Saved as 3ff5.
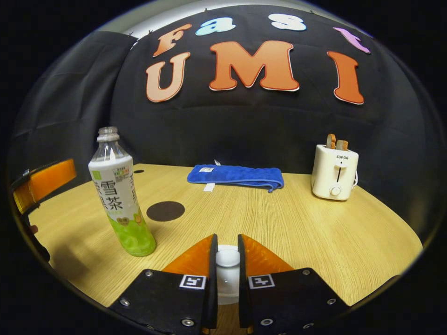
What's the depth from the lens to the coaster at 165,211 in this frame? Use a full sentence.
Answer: The distance from the camera to the coaster at 165,211 is 32.9cm.
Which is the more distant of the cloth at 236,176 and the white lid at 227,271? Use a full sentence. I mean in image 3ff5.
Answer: Seen from the camera, of the cloth at 236,176 and the white lid at 227,271 the further one is the cloth.
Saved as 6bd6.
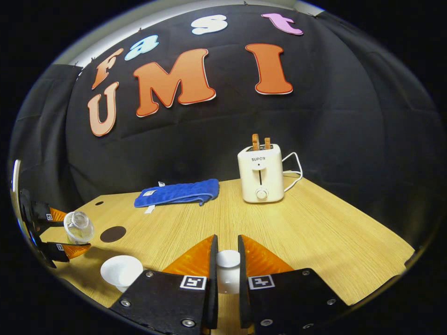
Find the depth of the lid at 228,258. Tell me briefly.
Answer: From the lens, the lid at 228,258 is about 10.2cm away.
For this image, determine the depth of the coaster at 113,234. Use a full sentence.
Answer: Along the camera's viewing axis, the coaster at 113,234 is 30.4cm out.
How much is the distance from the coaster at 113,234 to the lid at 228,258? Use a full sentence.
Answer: Between the coaster at 113,234 and the lid at 228,258, the distance is 40.6cm.
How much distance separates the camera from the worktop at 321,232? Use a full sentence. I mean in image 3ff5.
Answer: The camera's distance to the worktop at 321,232 comes out to 21.9cm.
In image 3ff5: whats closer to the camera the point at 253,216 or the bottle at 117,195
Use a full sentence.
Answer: Between the point at 253,216 and the bottle at 117,195, the one that comes first in depth is the bottle at 117,195.
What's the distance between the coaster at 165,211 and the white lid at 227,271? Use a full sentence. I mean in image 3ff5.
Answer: In the real scene, the coaster at 165,211 and the white lid at 227,271 are separated by 28.3cm, point to point.
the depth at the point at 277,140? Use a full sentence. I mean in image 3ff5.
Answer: The estimated depth of the point at 277,140 from the camera is 56.1cm.
